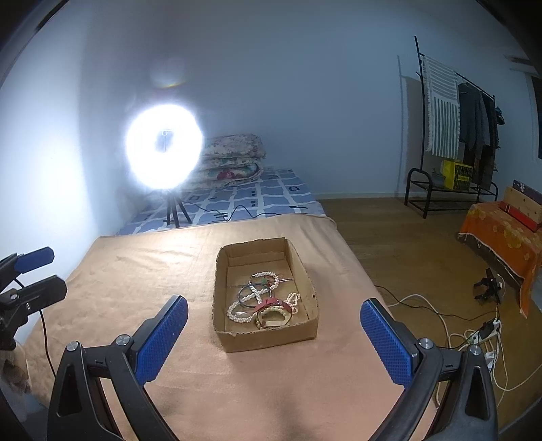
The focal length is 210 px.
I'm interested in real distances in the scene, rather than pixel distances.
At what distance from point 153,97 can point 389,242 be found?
1.951m

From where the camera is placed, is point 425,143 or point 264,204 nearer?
point 264,204

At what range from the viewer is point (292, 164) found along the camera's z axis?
1767 millimetres

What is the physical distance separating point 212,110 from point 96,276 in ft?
5.031

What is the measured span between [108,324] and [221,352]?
0.295 metres

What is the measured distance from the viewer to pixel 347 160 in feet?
5.803

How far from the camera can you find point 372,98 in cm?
146.3

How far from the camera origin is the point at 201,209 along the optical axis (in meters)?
0.982

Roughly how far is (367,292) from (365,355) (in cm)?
16.8

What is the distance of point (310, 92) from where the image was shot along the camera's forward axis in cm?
144.7

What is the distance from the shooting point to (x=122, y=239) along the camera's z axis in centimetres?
71.2

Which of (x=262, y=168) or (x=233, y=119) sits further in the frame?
(x=233, y=119)

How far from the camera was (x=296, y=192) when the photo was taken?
1130 millimetres

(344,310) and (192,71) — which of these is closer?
(344,310)

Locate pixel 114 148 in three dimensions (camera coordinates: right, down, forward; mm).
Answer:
(-830, -465, 796)

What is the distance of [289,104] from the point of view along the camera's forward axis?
4.920 ft

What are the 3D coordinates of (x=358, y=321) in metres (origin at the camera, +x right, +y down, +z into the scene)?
(0.167, 0.163, 0.354)
